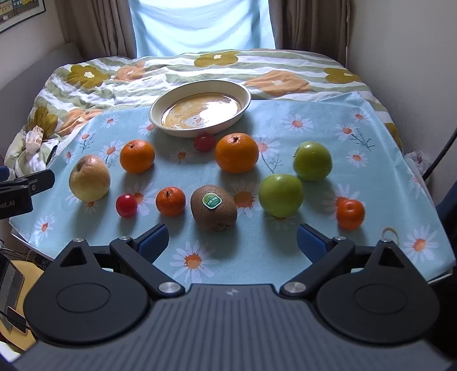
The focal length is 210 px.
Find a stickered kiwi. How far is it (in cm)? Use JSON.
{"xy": [213, 207], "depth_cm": 23.0}
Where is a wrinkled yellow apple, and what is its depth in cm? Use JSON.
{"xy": [89, 182], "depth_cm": 25.8}
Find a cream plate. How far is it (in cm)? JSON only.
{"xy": [171, 130], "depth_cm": 33.6}
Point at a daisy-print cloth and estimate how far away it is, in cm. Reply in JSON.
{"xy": [357, 177], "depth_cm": 28.3}
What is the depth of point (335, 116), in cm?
38.8
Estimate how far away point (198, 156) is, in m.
0.339
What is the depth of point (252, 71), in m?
0.988
